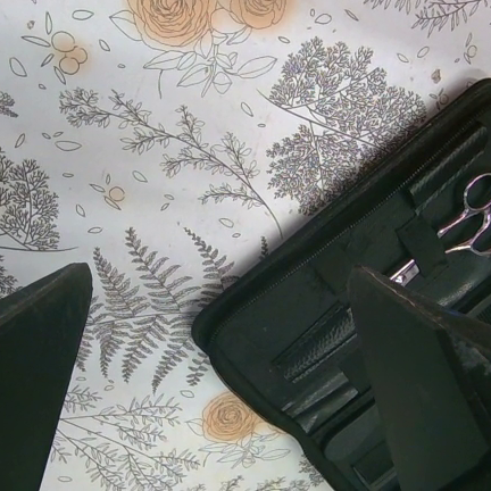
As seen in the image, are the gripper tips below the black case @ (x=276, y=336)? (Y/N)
N.
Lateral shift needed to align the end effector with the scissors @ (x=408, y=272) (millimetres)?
108 mm right.
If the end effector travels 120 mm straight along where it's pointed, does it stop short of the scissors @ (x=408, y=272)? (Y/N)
N.
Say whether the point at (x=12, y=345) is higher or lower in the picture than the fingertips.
Lower.
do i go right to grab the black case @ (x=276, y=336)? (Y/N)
Y.
